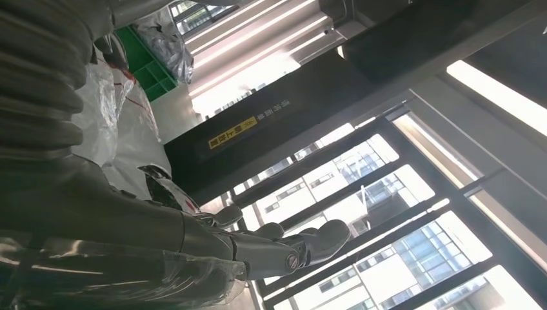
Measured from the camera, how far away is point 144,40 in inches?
21.41

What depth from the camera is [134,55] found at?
1.840ft

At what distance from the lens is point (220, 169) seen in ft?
1.404
